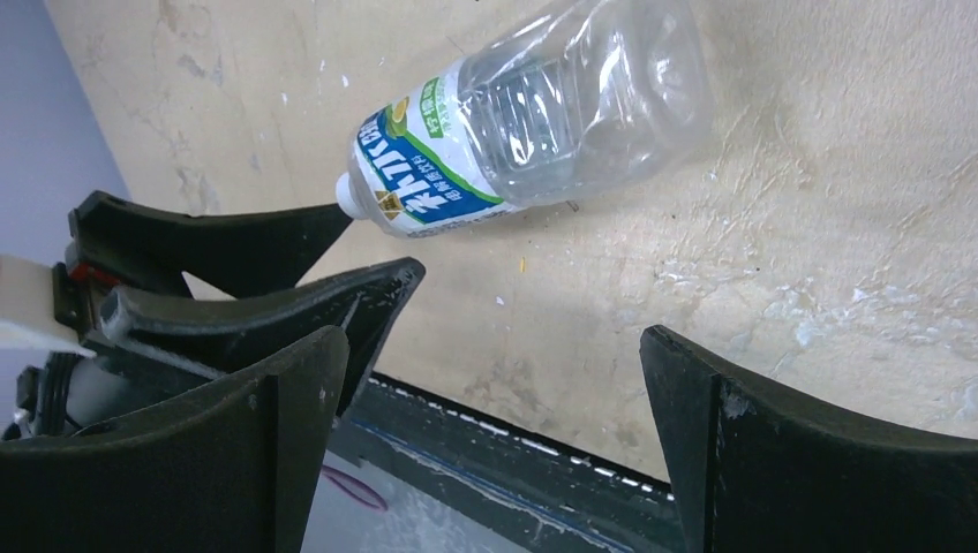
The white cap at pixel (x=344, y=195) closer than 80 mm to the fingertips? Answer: No.
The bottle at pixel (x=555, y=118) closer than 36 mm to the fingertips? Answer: No.
